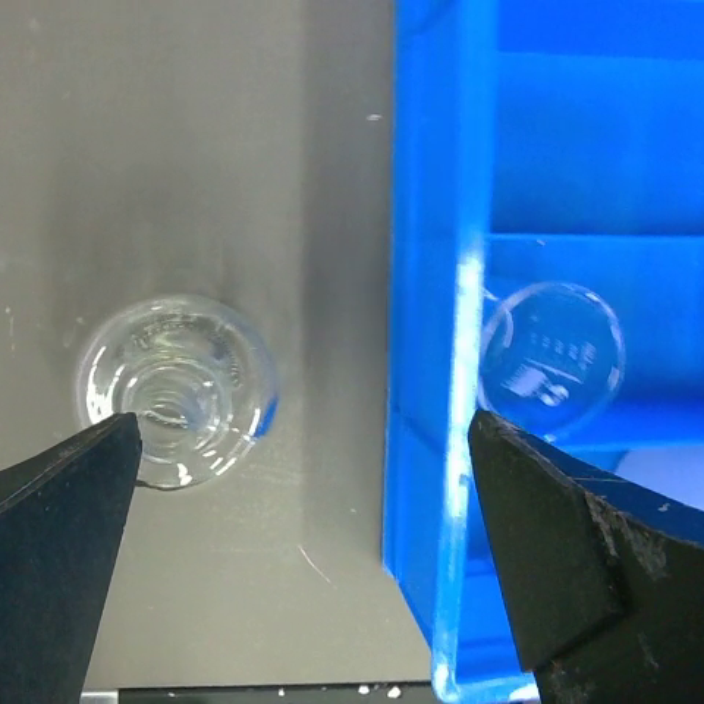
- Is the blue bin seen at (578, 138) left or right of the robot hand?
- Right, judging by the image.
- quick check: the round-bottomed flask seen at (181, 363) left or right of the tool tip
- left
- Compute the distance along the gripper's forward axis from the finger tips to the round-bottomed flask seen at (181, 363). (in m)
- That'd be 0.048 metres.
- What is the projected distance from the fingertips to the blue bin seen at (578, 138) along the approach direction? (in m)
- That'd be 0.163 metres.
